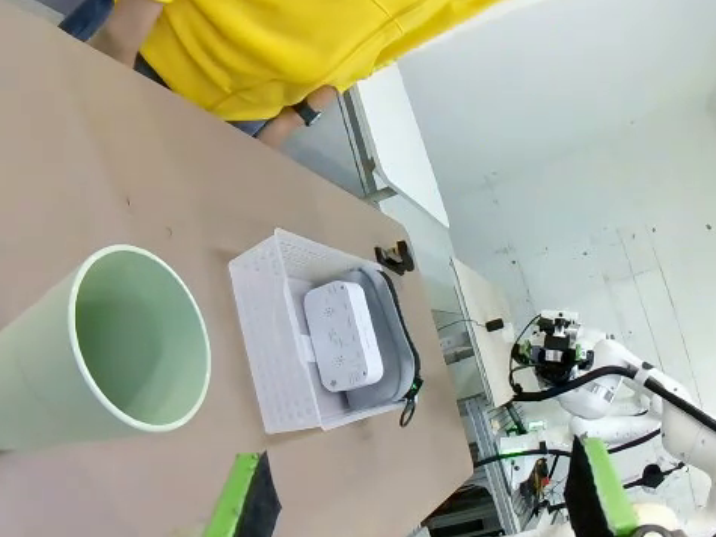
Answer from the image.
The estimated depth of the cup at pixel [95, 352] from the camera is 0.297 m.
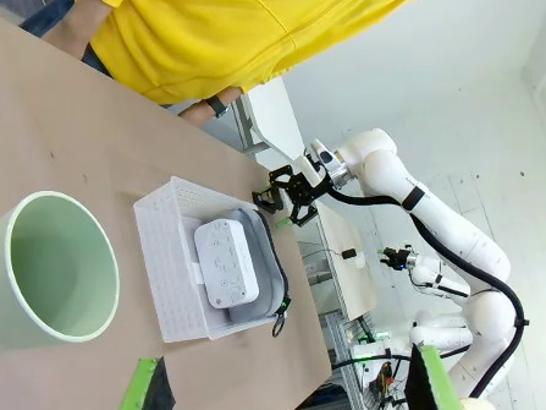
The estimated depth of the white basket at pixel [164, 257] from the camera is 0.545 m.
